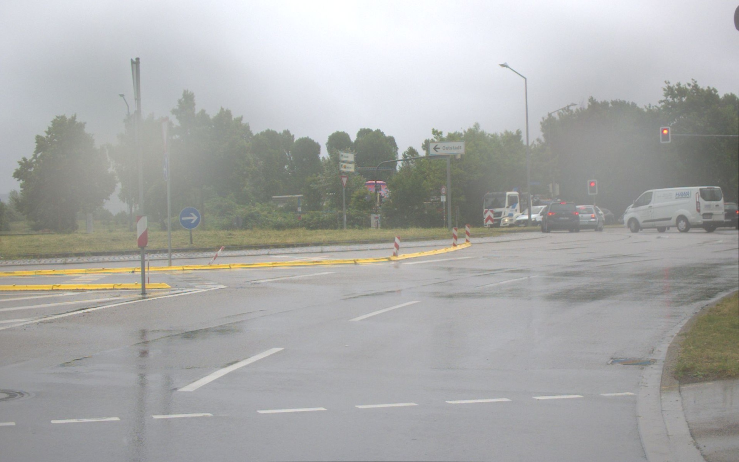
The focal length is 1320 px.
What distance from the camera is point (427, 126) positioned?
45706mm

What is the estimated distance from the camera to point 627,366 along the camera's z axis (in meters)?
12.4

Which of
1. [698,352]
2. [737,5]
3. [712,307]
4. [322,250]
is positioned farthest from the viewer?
[322,250]

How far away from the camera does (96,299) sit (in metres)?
20.7

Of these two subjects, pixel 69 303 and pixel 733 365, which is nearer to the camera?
pixel 733 365

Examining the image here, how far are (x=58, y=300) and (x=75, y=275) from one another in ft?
18.9

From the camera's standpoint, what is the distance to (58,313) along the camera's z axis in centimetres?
1748

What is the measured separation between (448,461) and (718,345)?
547 cm

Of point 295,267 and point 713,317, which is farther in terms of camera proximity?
point 295,267

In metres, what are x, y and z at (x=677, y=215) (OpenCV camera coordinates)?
(13.79, -0.46, 58.63)

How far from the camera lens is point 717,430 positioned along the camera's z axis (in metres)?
8.76

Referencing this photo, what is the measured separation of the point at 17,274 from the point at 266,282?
5.96 metres

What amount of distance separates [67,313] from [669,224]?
45.1 m

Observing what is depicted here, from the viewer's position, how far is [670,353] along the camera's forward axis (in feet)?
42.6

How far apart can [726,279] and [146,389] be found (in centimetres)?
1384

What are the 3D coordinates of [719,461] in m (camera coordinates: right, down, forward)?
(2.08, 1.38, 7.76)

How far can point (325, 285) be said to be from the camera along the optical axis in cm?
2254

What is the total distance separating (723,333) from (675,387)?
116 inches

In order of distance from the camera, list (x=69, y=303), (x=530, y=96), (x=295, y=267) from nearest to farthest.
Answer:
(x=69, y=303) < (x=295, y=267) < (x=530, y=96)

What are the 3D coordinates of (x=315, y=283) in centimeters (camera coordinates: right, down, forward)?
(-92, 101, 2335)

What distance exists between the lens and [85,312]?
1757 centimetres

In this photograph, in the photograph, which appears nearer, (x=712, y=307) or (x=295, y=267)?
(x=712, y=307)

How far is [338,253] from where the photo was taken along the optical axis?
106 ft
